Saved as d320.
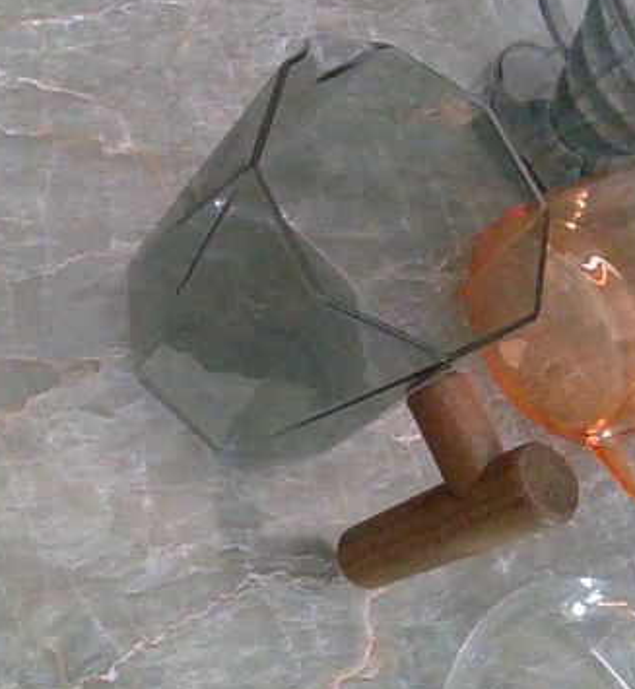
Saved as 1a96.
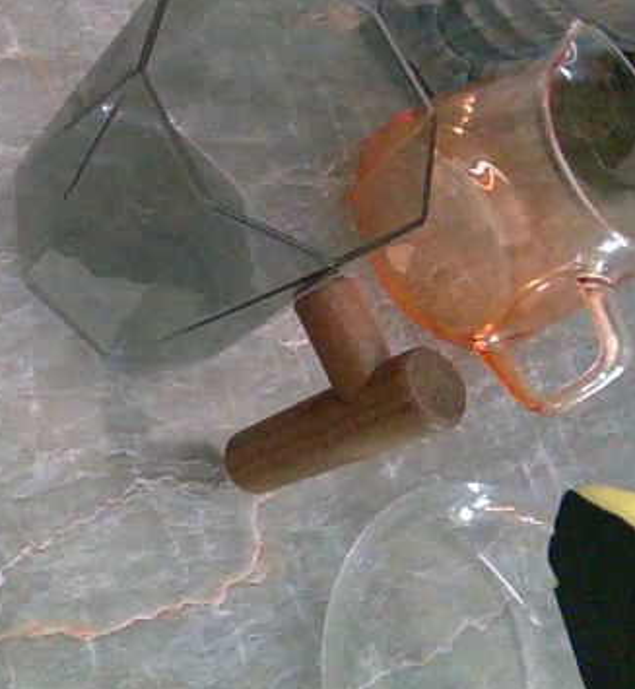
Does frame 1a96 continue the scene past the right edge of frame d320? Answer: Yes.
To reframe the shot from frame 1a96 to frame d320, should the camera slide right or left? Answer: Left.
